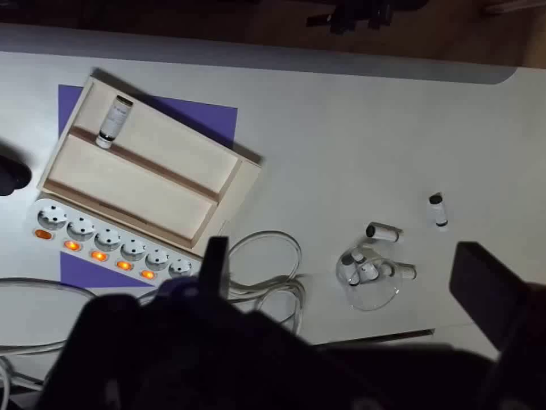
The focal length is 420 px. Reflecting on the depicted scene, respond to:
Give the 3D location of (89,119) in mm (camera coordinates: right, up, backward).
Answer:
(-266, 124, -598)

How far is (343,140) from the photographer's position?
29.12 inches

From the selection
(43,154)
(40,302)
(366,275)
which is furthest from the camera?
(366,275)

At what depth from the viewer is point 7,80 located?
553 millimetres

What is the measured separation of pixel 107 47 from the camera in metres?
0.579

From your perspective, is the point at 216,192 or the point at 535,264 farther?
the point at 535,264

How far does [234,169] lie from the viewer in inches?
27.27

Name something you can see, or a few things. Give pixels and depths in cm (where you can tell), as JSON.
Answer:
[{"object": "wooden tray", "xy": [227, 208], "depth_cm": 70.5}, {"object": "clear cup", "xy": [374, 299]}]

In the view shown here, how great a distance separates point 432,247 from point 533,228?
0.900ft

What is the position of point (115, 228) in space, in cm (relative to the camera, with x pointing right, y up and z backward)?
(-24.1, -3.6, -63.4)

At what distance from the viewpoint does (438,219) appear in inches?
34.02

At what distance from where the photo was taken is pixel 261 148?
699 millimetres

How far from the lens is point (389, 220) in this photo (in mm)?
837

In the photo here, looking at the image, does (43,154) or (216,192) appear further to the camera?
(216,192)

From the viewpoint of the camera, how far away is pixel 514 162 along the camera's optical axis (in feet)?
2.896

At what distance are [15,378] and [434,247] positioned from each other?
0.846 metres

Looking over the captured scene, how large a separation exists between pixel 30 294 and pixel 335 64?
625mm
